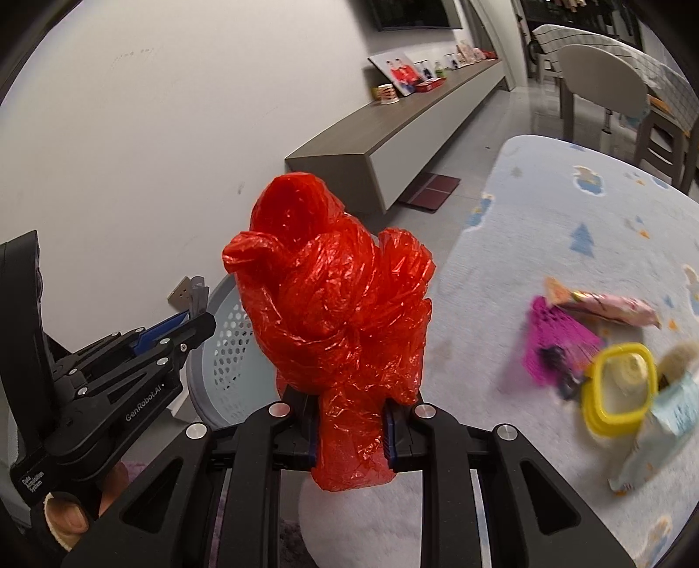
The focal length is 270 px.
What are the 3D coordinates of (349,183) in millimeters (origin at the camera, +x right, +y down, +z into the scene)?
(-4, -325, 711)

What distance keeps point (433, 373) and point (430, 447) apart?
13.9cm

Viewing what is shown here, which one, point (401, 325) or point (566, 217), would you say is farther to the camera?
point (566, 217)

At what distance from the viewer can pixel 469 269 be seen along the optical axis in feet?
0.790

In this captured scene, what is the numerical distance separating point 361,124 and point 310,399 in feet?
3.022

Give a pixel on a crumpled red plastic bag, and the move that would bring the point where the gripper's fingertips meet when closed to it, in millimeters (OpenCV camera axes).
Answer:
[337, 306], offset (-5, -34, -53)

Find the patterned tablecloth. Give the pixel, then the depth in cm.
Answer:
[546,210], 25.0 cm

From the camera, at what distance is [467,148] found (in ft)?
3.933

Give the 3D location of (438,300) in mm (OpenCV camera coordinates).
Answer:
(79, 2, 233)

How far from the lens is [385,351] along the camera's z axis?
0.275ft

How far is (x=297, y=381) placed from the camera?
8.3cm

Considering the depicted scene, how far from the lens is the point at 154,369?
3.94 inches

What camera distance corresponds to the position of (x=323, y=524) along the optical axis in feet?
0.484

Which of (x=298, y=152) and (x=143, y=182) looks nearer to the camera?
(x=143, y=182)

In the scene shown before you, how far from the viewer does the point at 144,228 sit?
1.681 feet

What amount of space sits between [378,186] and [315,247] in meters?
0.669

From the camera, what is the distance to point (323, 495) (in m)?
0.163

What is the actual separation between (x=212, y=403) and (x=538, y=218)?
1.365 ft

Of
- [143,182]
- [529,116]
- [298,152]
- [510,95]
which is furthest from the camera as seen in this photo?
[510,95]
